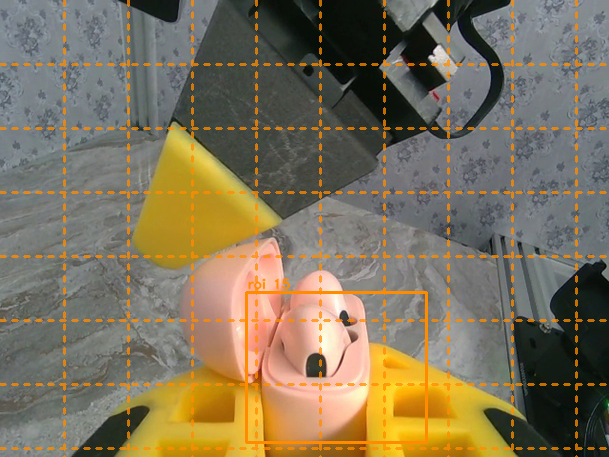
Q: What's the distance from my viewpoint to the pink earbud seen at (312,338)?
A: 66 mm
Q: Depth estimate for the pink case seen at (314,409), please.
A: 61 mm
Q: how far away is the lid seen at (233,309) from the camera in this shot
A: 63 mm
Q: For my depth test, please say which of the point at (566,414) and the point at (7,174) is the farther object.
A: The point at (7,174)
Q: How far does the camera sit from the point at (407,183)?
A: 672 mm
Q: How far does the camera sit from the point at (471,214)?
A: 661 mm
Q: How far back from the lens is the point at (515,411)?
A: 61 mm
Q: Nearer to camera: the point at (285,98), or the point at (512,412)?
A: The point at (512,412)
